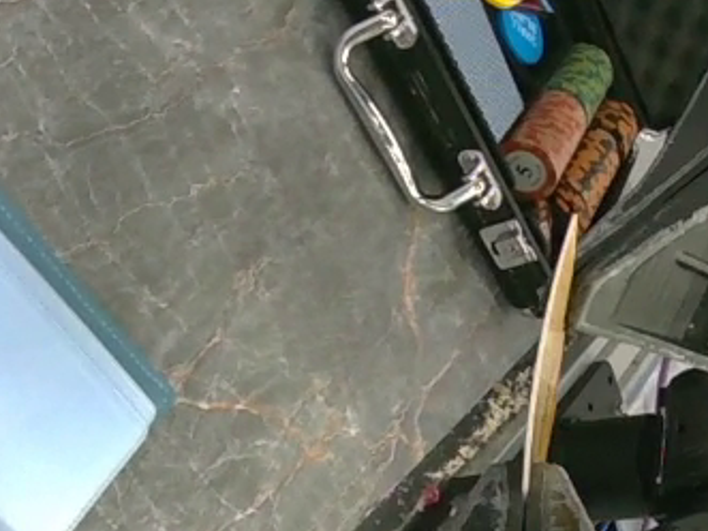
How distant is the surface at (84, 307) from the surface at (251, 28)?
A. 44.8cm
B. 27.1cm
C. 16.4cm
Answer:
C
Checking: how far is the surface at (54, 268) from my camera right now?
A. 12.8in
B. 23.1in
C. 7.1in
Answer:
A
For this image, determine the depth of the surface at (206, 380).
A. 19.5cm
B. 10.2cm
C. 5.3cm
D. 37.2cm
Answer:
D
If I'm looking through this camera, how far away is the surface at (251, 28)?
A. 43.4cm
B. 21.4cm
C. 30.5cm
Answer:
A
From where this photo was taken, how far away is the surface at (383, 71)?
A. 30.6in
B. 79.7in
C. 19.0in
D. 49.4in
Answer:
C
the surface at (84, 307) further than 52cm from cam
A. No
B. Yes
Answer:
A
